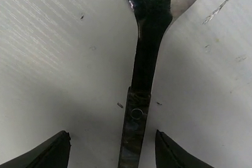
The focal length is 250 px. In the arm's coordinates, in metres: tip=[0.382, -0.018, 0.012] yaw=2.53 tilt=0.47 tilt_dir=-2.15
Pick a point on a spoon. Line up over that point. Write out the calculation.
Spoon: at (135, 137)
Going straight down, the gripper lands at: (111, 137)
Gap right in the image ≈ 0.014 m
Gap up in the image ≈ 0.004 m
Image right, in the arm's axes = (cos(yaw), sin(yaw)) = (cos(2.53), sin(2.53)) = (-0.819, 0.574)
Image up, in the arm's axes = (-sin(yaw), cos(yaw)) = (-0.574, -0.819)
Move = gap right × image right + gap up × image up = 0.014 × (-0.819, 0.574) + 0.004 × (-0.574, -0.819) = (-0.014, 0.005) m
Goal = tip + move = (0.382, -0.018) + (-0.014, 0.005) = (0.368, -0.013) m
Distance to move = √((-0.014)² + 0.005²) = 0.015 m
Lined up already (within 0.02 m)? 0.015 < 0.02, so yes
